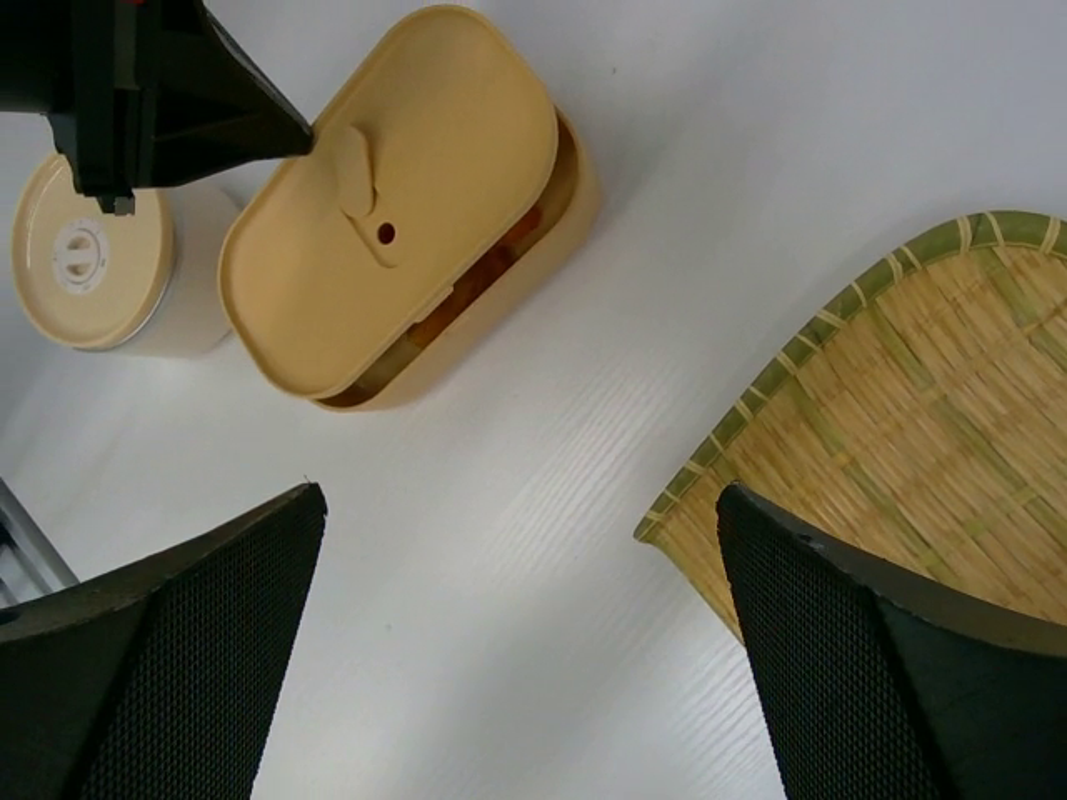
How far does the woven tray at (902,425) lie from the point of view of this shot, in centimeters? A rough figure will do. 28 cm
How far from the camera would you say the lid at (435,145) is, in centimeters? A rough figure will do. 28 cm
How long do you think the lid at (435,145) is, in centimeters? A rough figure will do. 19 cm
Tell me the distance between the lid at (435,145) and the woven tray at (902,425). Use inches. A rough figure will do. 9 in
